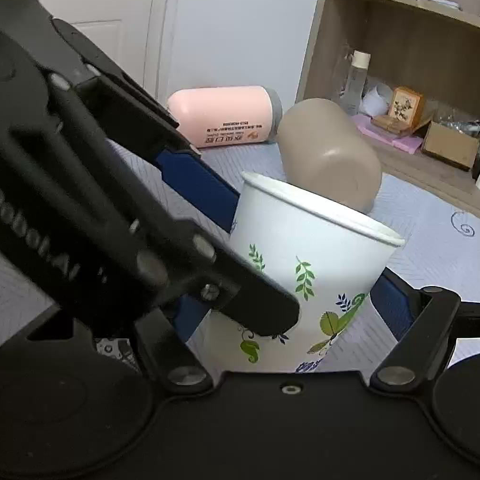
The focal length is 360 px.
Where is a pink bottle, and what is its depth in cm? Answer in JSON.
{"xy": [211, 116], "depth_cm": 32.8}
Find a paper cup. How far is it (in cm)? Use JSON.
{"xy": [327, 253], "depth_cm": 10.4}
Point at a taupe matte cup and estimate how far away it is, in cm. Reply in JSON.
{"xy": [327, 158], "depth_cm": 25.5}
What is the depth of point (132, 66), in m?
1.255
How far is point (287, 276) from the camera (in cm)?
10.7
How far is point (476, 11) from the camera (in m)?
0.684
